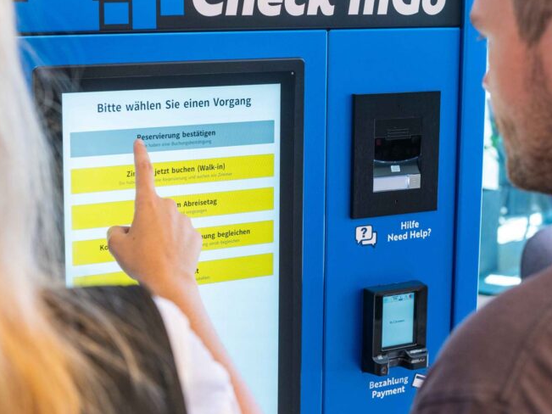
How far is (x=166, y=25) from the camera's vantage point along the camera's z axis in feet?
5.24

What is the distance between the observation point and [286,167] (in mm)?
1740

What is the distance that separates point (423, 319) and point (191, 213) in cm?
56

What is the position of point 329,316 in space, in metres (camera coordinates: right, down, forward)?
(0.10, 0.21, 1.84)

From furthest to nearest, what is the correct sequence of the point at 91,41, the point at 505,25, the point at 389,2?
the point at 389,2 → the point at 91,41 → the point at 505,25

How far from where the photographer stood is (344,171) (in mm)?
1806

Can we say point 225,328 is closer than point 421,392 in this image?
No

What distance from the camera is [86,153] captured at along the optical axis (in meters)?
1.57

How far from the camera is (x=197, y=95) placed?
64.6 inches

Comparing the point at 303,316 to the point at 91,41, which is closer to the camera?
the point at 91,41

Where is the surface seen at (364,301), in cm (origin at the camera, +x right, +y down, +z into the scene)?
(17, 18, 187)

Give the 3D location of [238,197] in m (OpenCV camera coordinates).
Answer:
(-0.07, -0.02, 1.71)

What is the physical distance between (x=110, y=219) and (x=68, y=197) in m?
0.08

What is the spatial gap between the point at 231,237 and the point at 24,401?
968 millimetres

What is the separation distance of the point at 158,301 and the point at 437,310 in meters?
1.18

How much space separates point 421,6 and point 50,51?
73 cm

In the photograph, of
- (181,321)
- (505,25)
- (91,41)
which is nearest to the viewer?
(181,321)

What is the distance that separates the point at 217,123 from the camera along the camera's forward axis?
1.67m

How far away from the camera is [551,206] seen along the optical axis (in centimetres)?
393

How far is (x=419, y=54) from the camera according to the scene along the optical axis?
1.86 meters

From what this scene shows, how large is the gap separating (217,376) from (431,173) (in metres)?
1.10

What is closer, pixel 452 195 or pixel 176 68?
pixel 176 68

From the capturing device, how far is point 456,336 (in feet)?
3.25
